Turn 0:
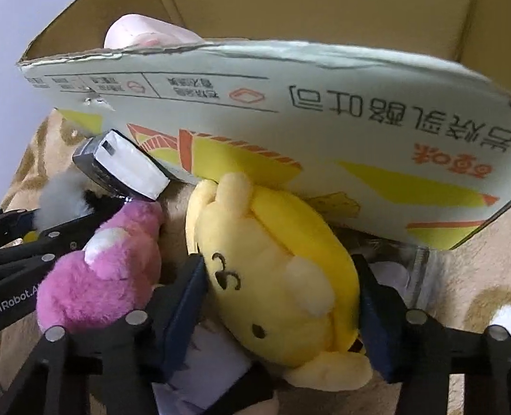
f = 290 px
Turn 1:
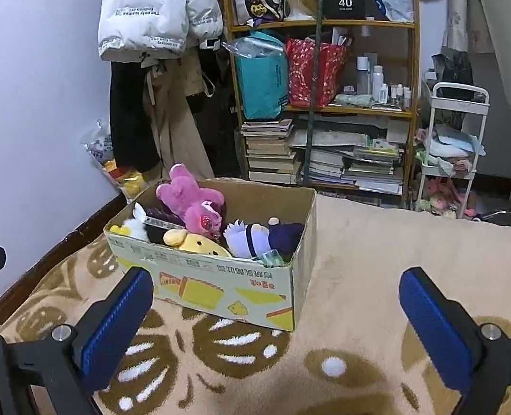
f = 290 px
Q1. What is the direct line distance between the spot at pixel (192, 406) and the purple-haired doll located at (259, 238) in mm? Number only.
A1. 224

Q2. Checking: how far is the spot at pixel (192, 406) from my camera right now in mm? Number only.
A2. 259

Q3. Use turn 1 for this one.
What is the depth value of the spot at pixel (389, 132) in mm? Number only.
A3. 1026

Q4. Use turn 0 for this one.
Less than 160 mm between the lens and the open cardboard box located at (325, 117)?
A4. Yes.

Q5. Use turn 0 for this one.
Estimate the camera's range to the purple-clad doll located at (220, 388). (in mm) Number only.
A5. 89

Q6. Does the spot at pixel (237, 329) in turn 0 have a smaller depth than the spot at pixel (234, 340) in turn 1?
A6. Yes.

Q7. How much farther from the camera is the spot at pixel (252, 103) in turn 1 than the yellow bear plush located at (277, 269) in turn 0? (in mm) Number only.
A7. 946

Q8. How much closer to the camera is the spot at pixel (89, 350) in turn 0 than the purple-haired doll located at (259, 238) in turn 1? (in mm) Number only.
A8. 307

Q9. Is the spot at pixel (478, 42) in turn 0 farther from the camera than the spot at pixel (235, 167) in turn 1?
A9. No.

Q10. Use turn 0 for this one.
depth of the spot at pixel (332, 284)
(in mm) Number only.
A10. 92

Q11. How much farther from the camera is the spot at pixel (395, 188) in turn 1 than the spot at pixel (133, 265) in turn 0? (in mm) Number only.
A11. 969

